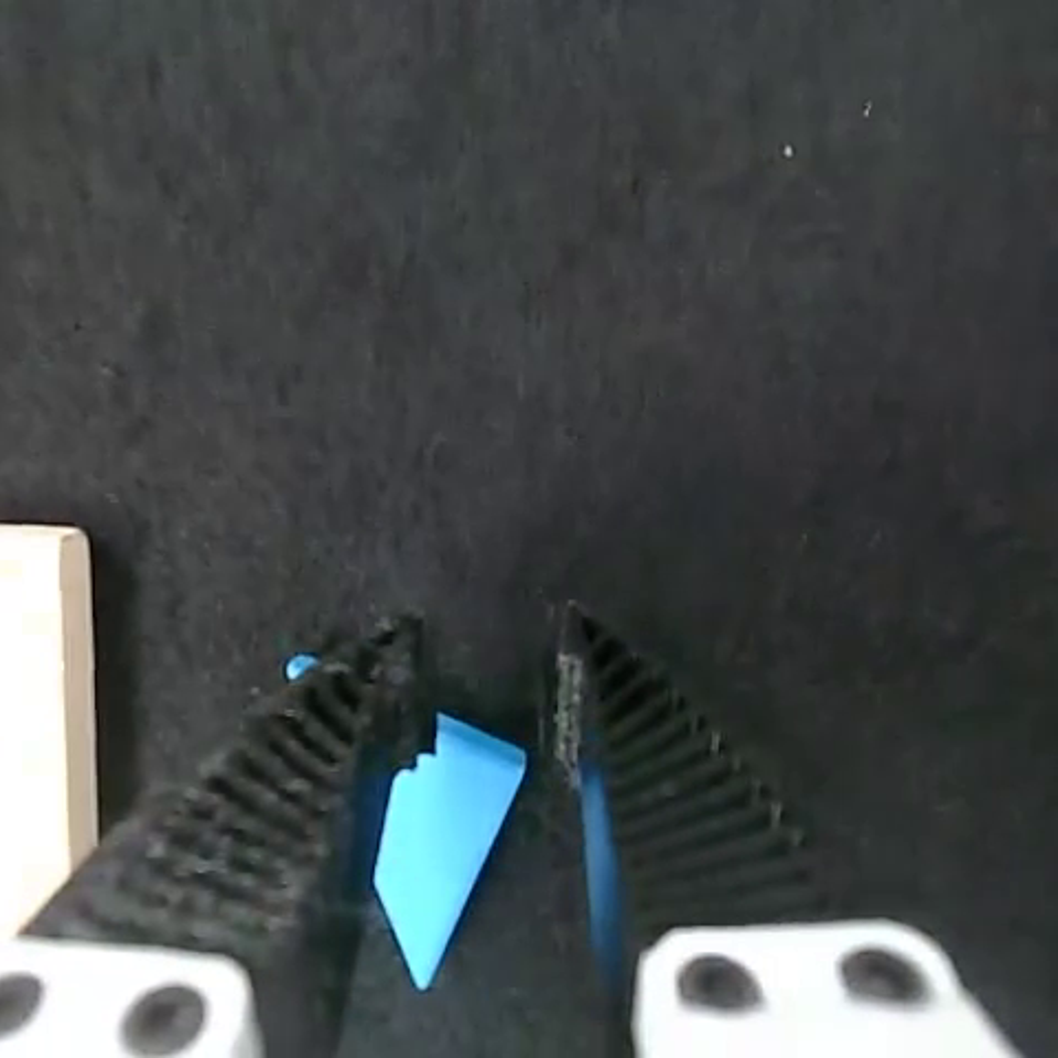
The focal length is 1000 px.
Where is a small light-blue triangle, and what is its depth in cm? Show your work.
Position in the image: (437, 838)
Edges: (390, 929), (481, 730)
Apparent size = sqrt((481 - 390)^2 + (929 - 730)^2) = 219 px
Real size ≈ 2.9 cm
Depth = focal length * real size / apparent size = 1000 * 2.9 / 219 = 13.2 cm
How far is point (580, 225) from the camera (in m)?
0.133
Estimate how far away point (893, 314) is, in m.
0.133
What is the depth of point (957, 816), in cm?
13.8
